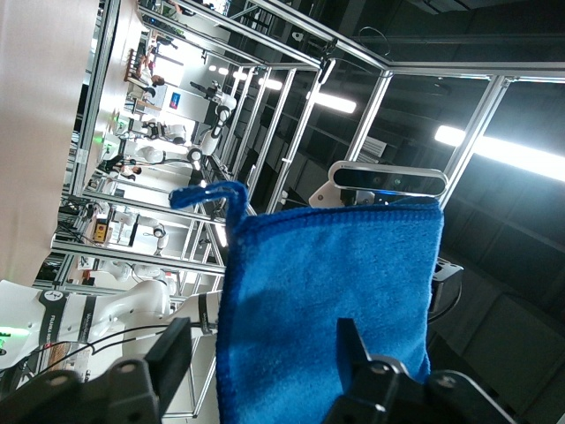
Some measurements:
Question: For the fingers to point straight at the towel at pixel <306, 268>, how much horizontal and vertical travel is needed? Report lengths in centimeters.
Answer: Shift 2.0 cm to the right and 4.1 cm up.

